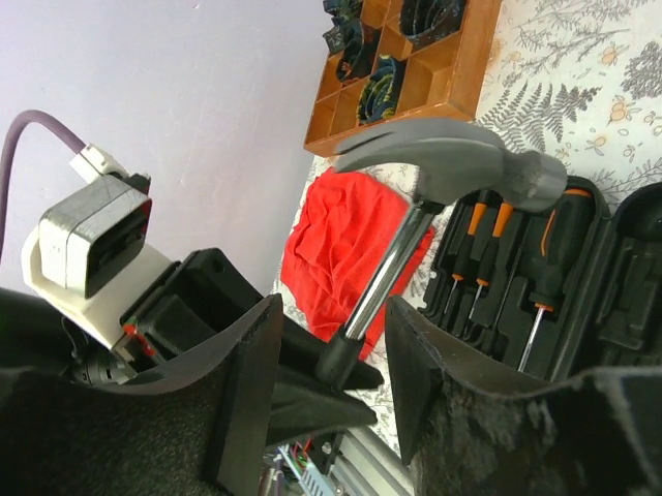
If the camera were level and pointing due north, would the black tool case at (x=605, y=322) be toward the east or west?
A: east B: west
A
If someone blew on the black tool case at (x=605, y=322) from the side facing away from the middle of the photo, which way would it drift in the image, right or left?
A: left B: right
A
